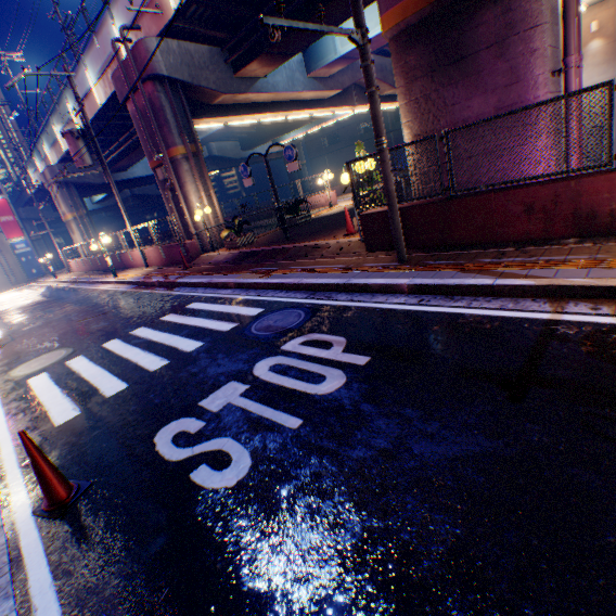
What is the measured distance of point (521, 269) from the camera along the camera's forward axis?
5354 mm

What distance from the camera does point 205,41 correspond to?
16065 millimetres

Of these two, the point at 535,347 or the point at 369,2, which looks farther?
the point at 369,2

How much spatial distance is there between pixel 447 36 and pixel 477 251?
15.1 feet

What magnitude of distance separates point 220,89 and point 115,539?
1845 centimetres

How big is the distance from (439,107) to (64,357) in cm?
1037

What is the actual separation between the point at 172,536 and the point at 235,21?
19.0 meters

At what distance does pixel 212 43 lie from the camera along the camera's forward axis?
16.3 meters

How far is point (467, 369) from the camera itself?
3761 millimetres

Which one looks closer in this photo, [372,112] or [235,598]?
[235,598]

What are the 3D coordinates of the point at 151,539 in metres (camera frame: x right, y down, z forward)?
(-1.24, 1.82, 2.76)

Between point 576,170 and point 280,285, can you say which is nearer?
point 576,170

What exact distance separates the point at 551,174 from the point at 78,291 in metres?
21.9

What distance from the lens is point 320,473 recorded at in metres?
2.95

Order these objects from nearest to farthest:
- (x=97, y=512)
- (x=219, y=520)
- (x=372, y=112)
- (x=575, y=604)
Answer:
(x=575, y=604), (x=219, y=520), (x=97, y=512), (x=372, y=112)

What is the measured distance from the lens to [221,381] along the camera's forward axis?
492 centimetres

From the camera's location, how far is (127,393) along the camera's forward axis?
5.34m

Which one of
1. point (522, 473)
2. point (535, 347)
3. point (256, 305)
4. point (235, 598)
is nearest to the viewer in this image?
point (235, 598)

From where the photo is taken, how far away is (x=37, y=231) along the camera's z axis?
49572mm

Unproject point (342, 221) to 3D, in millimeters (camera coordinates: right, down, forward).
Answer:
(1423, -3654, 14584)

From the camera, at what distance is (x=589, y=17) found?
17.2 meters

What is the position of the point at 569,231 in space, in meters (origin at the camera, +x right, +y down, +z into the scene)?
(4.37, -1.29, 5.88)

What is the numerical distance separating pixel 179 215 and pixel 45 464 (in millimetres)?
16270
